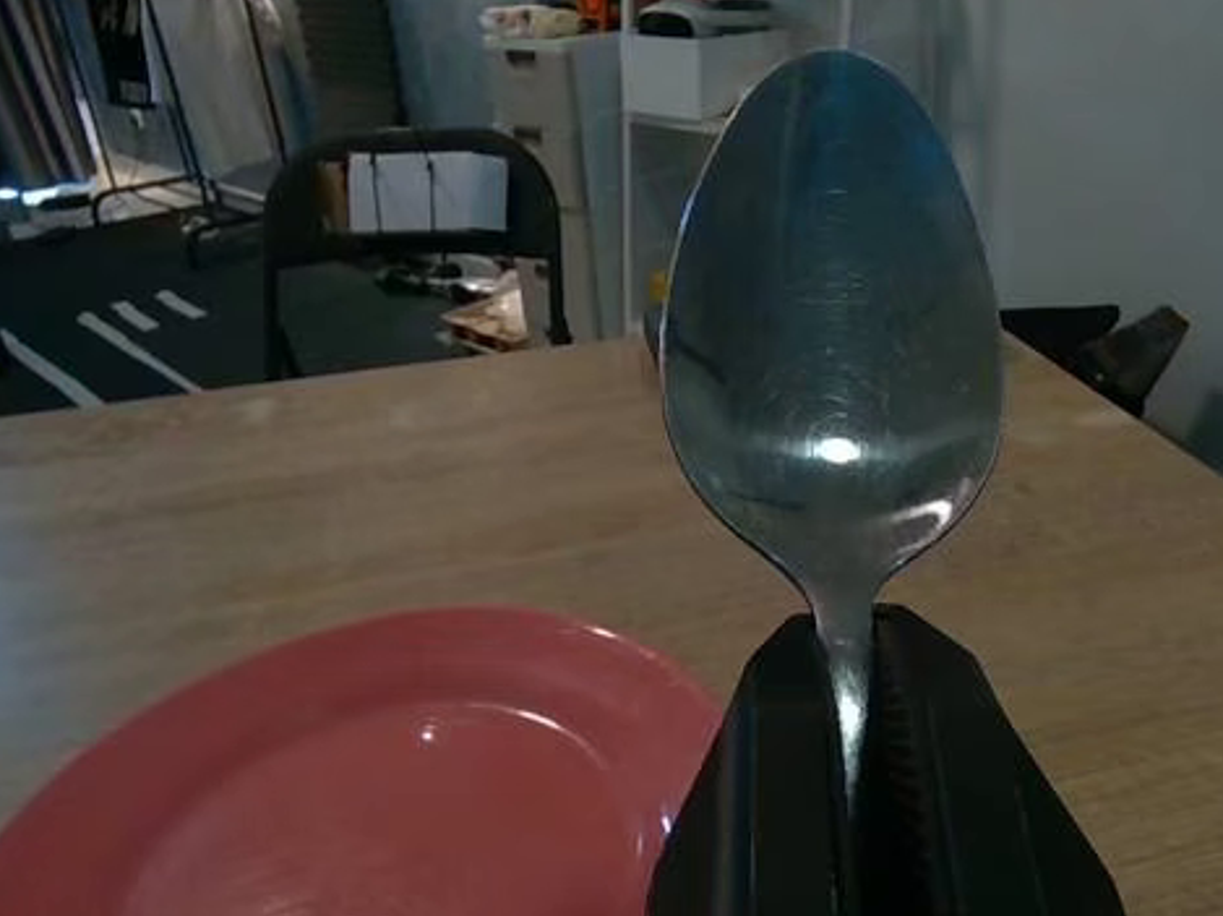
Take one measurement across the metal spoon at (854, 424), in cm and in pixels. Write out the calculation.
Actual size ~ 3.8 cm
Endpoints: (671, 436), (999, 416)
Apparent size = sqrt((999 - 671)**2 + (436 - 416)**2) = 329 px
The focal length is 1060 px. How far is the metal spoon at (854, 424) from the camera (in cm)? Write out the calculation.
Depth = focal length * actual size / apparent size = 1060 * 3.8 / 329 = 12.2 cm
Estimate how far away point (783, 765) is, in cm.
7.6
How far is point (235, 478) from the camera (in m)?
0.53
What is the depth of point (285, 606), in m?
0.42
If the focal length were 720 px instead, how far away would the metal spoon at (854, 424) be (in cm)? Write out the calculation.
Depth = focal length * actual size / apparent size = 720 * 3.8 / 329 = 8.3 cm
